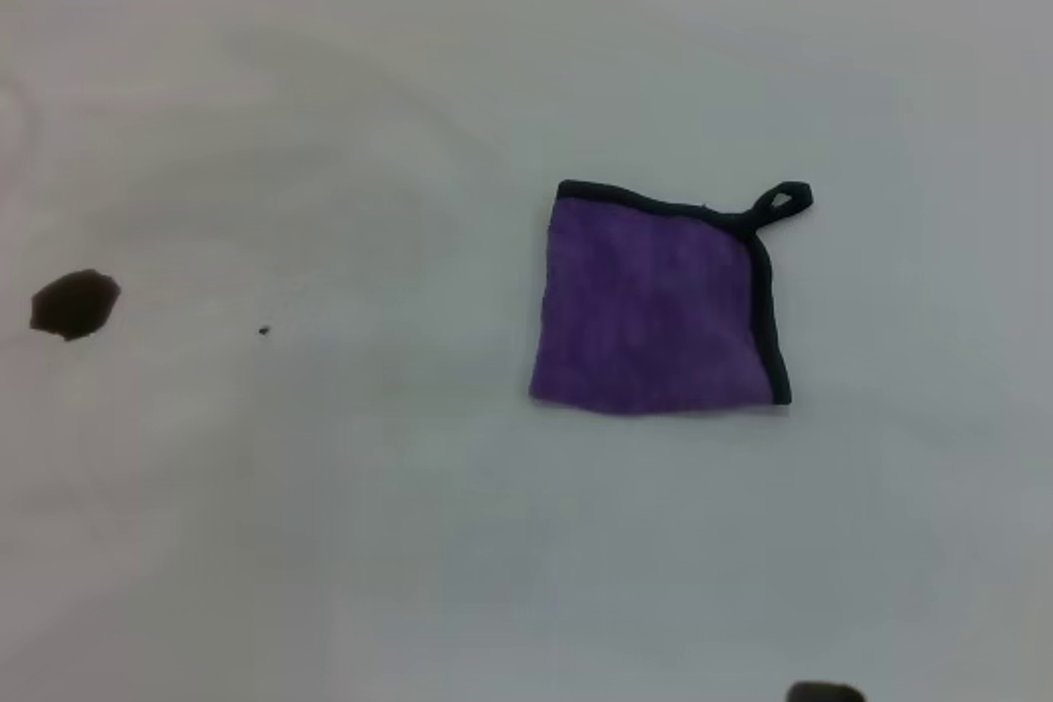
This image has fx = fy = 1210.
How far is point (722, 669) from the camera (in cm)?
48.5
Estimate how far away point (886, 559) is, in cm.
50.9
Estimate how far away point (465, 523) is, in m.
0.517
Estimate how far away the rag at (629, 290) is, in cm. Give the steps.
Physical span ≈ 10.7 cm
Opposite edges: (547, 281), (773, 306)
Span in pixels = √((773 − 547)² + (306 − 281)²) = 227 px
Distance from the camera = focal length × physical span ÷ span in pixels = 1210 × 10.7 ÷ 227 = 57.0 cm
